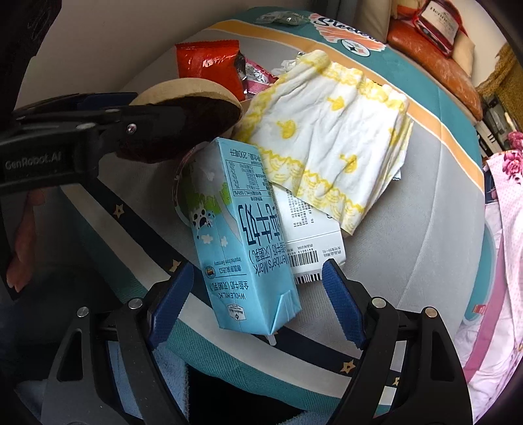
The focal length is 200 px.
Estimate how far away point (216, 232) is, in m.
0.117
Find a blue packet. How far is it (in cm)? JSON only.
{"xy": [227, 191], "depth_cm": 11.1}
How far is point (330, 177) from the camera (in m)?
0.134
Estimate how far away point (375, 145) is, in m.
0.129
